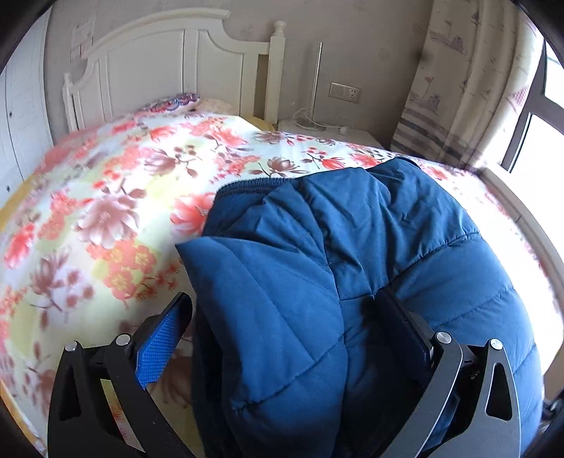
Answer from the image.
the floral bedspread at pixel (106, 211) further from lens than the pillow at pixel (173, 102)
No.

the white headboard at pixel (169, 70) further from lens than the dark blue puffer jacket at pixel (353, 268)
Yes.

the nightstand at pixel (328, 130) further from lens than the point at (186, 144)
Yes.

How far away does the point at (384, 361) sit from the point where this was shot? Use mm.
83 mm.

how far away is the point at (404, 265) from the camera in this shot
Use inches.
4.7 in.

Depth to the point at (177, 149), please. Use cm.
28.9 cm.

